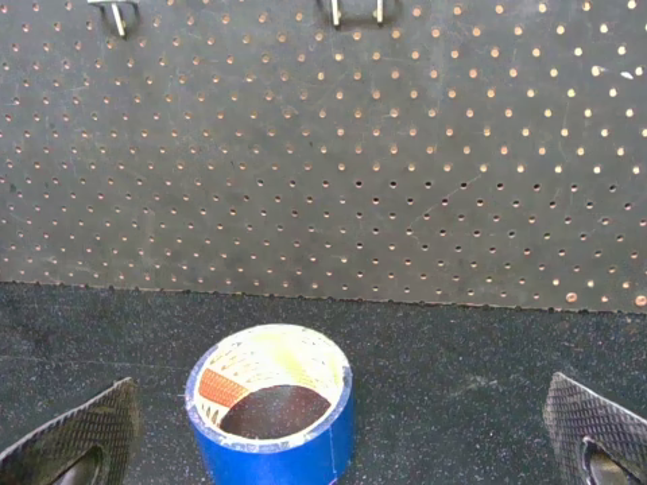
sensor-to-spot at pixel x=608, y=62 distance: 26.5 centimeters
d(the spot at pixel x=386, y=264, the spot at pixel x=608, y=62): 20.2 centimeters
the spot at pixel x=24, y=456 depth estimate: 6.7 centimeters
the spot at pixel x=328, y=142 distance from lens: 32.2 centimeters
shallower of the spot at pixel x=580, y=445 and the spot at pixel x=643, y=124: the spot at pixel x=580, y=445
